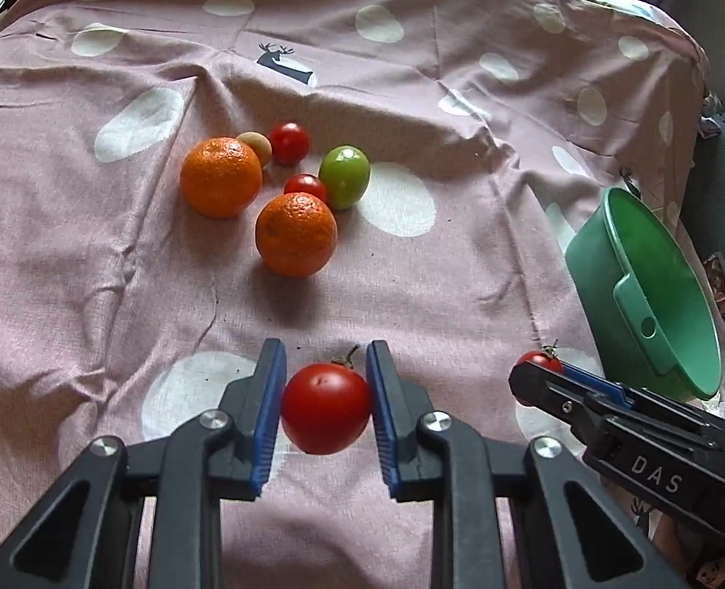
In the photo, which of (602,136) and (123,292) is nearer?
(123,292)

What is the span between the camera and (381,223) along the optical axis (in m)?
0.25

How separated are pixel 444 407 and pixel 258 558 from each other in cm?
12.3

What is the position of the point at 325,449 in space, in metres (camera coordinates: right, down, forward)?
(-0.011, 0.049, 0.108)

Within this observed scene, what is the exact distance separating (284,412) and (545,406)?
0.12 metres

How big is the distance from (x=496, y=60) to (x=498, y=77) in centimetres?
4.1

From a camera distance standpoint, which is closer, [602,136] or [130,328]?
[130,328]

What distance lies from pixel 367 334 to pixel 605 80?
2.155 ft

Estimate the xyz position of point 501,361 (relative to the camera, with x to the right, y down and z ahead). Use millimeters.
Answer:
(88, 44, 219)

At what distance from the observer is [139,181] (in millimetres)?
155

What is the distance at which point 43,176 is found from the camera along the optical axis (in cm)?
15.8

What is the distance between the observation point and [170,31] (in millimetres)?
276

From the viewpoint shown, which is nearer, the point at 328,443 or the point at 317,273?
the point at 328,443

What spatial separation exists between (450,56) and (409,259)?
0.36 m

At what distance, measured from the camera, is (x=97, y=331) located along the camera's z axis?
11.5cm

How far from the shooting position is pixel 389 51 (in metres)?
0.38

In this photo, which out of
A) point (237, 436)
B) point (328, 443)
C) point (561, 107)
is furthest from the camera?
point (561, 107)

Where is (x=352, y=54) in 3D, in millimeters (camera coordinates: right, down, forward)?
(-7, -275, 359)

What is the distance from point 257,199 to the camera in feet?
0.72

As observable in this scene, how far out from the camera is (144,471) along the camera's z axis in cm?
6.5

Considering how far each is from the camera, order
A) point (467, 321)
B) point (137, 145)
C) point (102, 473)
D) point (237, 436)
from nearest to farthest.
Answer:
point (102, 473)
point (237, 436)
point (137, 145)
point (467, 321)

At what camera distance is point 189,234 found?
0.611 feet

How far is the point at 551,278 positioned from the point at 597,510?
22.0cm
